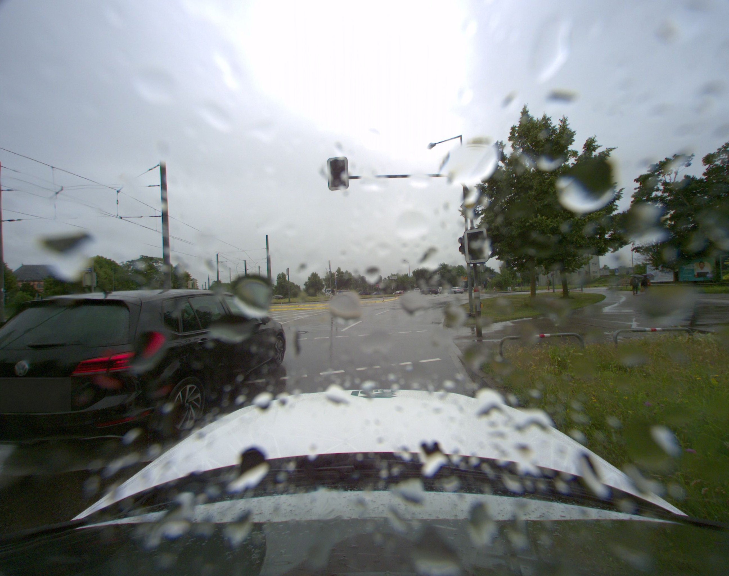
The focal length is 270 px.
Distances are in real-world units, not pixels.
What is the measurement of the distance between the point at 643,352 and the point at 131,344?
7078mm

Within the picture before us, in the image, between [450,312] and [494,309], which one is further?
[494,309]

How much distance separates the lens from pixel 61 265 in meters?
52.9

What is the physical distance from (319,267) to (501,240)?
40.9 feet

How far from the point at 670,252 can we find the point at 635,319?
3736 centimetres

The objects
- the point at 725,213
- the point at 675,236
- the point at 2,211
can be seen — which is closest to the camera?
the point at 2,211

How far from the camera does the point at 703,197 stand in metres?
34.1

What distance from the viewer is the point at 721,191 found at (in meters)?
31.3

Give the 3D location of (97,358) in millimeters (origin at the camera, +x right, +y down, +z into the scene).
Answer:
(-2257, 592, 2262)

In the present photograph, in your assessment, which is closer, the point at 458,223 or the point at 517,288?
the point at 458,223

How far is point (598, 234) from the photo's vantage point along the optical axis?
20.8 metres

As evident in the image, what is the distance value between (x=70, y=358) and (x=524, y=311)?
52.6 feet

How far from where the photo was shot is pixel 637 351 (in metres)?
4.37

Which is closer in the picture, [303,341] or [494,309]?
[303,341]

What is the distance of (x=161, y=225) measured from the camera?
14.3 meters

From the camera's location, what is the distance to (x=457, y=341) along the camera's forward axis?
7.68 m

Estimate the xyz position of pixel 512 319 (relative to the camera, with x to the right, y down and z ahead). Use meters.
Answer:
(6.07, 1.39, 11.56)

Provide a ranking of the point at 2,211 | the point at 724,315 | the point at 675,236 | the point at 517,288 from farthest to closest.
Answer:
the point at 517,288
the point at 675,236
the point at 2,211
the point at 724,315

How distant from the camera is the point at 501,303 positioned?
67.1ft

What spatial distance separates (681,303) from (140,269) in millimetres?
94664

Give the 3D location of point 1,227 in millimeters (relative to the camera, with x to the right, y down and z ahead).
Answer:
(-19010, -3021, 14088)

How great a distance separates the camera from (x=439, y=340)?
799 centimetres

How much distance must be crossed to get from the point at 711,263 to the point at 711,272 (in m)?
1.06
